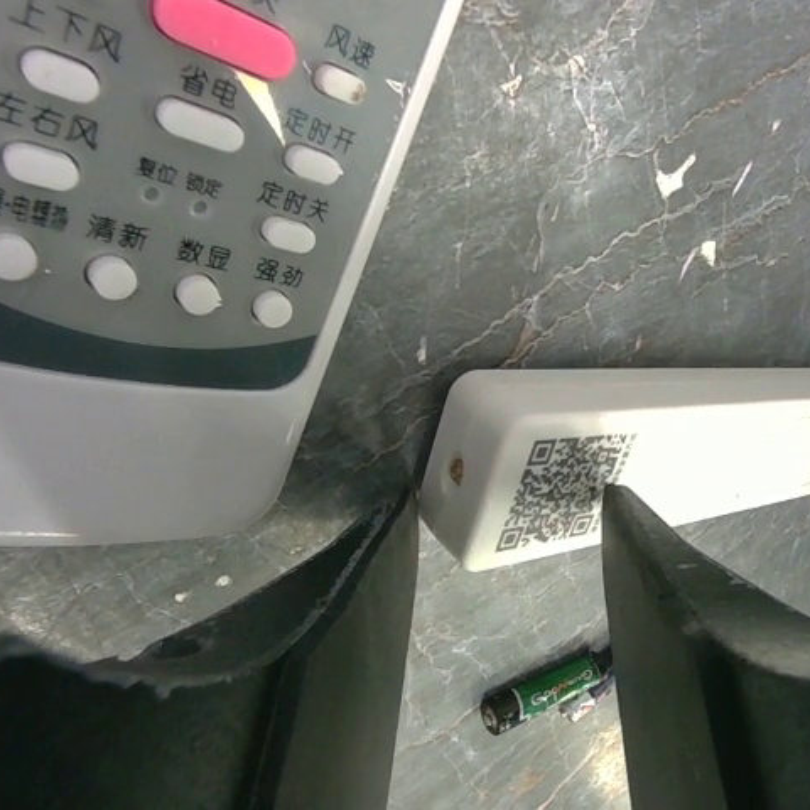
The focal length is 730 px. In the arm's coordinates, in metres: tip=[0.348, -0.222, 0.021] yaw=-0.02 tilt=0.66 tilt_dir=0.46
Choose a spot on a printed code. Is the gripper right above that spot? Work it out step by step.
Printed code: at (571, 464)
Going straight down, the gripper lands at: (506, 498)
Error right in the picture ~ 0.009 m
Error up in the picture ~ 0.011 m
Picture right, in the arm's axes = (cos(yaw), sin(yaw)) = (cos(-0.02), sin(-0.02)) = (1.000, -0.020)
Picture up, in the arm's axes = (-sin(yaw), cos(yaw)) = (0.020, 1.000)
Move = error right * picture right + error up * picture up = 0.009 * (1.000, -0.020) + 0.011 * (0.020, 1.000) = (0.009, 0.011) m
Goal = tip + move = (0.348, -0.222) + (0.009, 0.011) = (0.357, -0.211) m
Distance to move = sqrt(0.009**2 + 0.011**2) = 0.014 m
Lined up (within 0.02 m)? 0.014 < 0.02, so yes
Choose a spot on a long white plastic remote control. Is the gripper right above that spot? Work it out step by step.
Long white plastic remote control: at (129, 156)
Going straight down, the gripper lands at: (506, 498)
Error right in the picture ~ -0.053 m
Error up in the picture ~ 0.079 m
Picture right, in the arm's axes = (cos(yaw), sin(yaw)) = (cos(-0.02), sin(-0.02)) = (1.000, -0.020)
Picture up, in the arm's axes = (-sin(yaw), cos(yaw)) = (0.020, 1.000)
Move = error right * picture right + error up * picture up = -0.053 * (1.000, -0.020) + 0.079 * (0.020, 1.000) = (-0.051, 0.080) m
Goal = tip + move = (0.348, -0.222) + (-0.051, 0.080) = (0.297, -0.142) m
Distance to move = sqrt((-0.051)**2 + 0.080**2) = 0.095 m
Lined up (within 0.02 m)? 0.095 >= 0.02, so no
